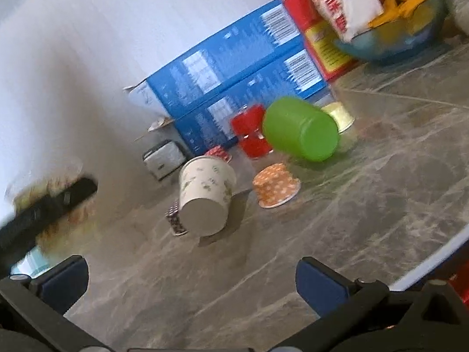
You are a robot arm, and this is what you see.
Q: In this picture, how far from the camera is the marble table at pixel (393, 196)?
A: 8.5 inches.
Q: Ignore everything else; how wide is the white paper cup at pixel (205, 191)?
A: 2.3 inches.
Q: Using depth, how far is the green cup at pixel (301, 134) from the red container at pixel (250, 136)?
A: 6.1 inches.
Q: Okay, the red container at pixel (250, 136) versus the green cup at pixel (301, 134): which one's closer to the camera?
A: The green cup.
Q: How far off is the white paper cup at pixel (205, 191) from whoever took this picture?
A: 13.6 inches.
